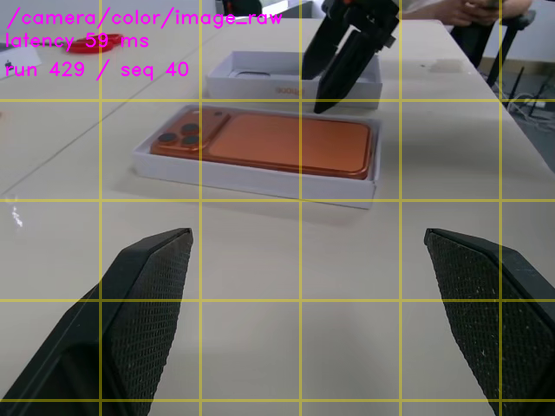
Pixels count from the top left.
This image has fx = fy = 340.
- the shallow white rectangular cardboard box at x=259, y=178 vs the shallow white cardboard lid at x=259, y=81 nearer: The shallow white rectangular cardboard box
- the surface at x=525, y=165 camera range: 25.9 cm
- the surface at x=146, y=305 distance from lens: 6.9 cm
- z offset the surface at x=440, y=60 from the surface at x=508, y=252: 38.9 cm
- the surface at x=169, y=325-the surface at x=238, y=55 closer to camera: The surface at x=169, y=325
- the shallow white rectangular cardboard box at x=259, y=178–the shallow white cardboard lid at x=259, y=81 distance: 16.2 cm
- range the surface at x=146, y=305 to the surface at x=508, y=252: 7.8 cm
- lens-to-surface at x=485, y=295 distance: 7.4 cm
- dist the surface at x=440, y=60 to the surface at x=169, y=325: 51.1 cm
